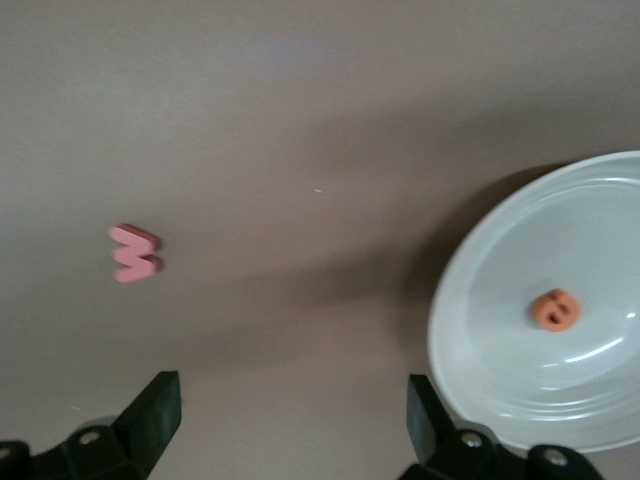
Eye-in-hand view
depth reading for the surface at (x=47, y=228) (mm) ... 235
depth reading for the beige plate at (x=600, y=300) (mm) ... 243
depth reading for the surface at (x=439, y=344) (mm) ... 231
